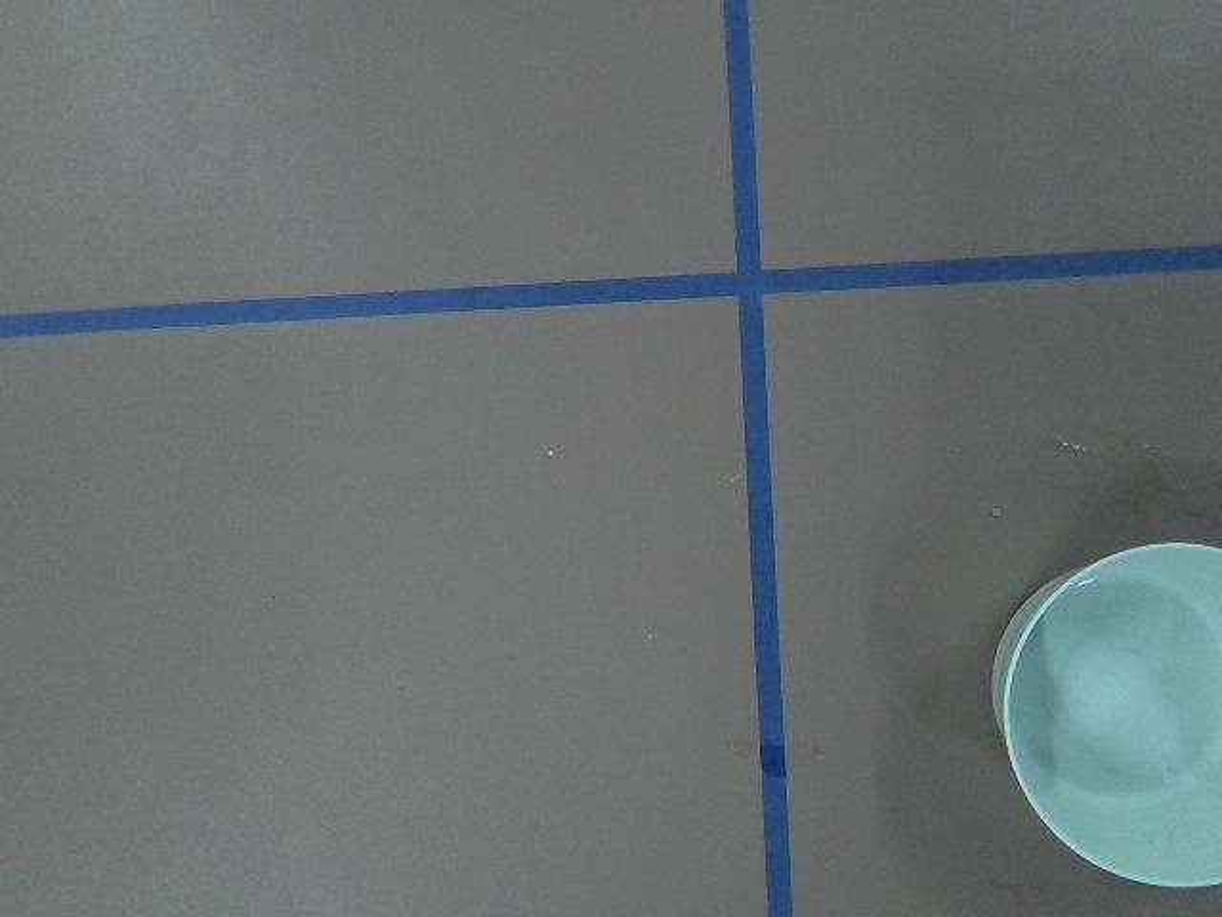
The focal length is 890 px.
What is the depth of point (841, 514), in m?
0.368
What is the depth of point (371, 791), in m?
0.380
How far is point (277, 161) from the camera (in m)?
0.387
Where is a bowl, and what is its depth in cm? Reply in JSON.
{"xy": [1127, 736], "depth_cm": 35.5}
